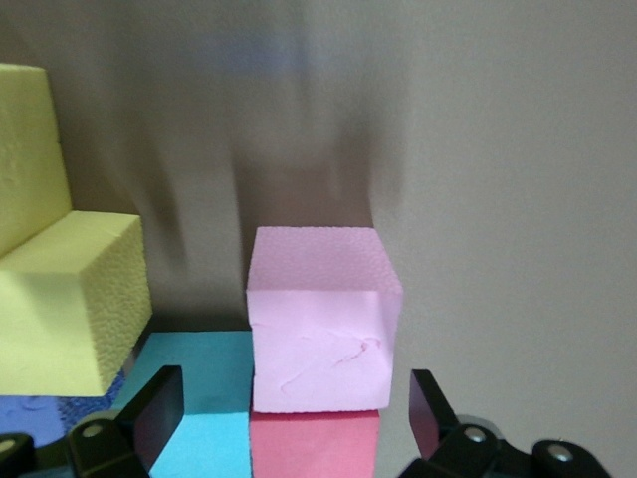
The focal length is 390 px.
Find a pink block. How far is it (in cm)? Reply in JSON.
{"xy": [325, 289], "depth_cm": 14.3}
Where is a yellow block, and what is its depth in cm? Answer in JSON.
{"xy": [74, 288], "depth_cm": 13.6}
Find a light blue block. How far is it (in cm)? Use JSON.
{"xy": [209, 445], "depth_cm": 17.5}
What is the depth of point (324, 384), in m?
0.160
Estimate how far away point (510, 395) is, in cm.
25.5
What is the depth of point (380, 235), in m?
0.199
